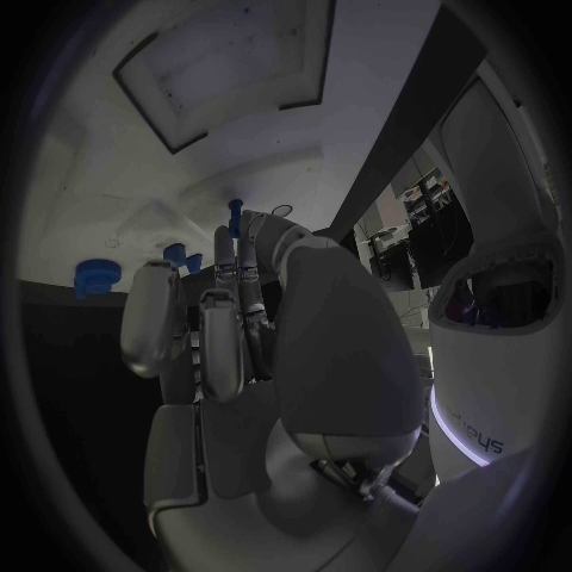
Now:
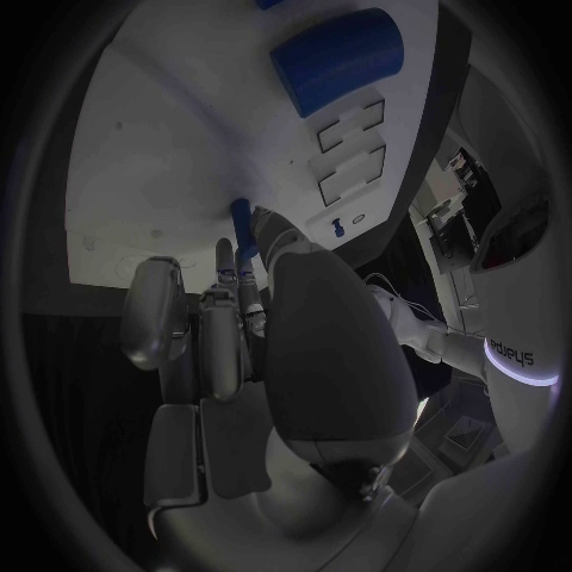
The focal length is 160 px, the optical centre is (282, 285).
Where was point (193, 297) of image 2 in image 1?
[63, 289]
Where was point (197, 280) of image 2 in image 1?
[51, 270]
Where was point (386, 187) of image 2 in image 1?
[334, 169]
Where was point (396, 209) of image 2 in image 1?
[343, 215]
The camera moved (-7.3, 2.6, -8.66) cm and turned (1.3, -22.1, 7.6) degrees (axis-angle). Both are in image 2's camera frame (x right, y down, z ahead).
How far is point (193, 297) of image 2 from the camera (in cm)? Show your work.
Match in image 1: (63, 289)
Lens distortion: too large to triangulate
Estimated depth ≈ 28.6 cm
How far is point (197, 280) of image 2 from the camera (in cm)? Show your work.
Match in image 1: (51, 270)
Lens distortion: too large to triangulate
Estimated depth ≈ 23.1 cm
